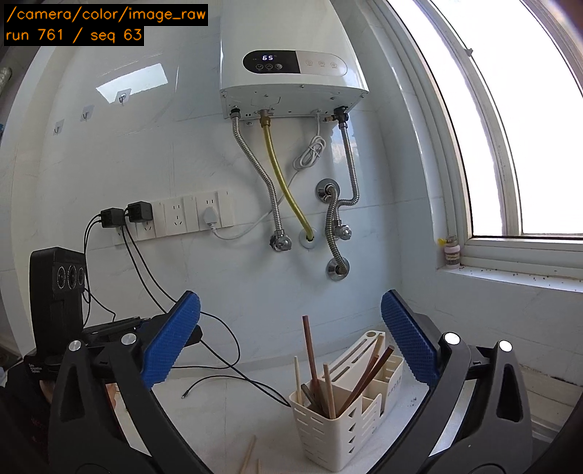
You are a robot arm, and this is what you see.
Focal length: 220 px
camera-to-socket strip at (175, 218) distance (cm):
49
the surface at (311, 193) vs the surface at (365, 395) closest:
surface at (365, 395)
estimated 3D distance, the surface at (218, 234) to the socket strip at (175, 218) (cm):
12
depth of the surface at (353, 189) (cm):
53
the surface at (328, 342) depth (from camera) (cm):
58
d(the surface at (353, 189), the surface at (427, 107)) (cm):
34
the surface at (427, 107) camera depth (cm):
47
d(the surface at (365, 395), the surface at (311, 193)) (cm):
48
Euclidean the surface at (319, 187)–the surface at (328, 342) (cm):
43
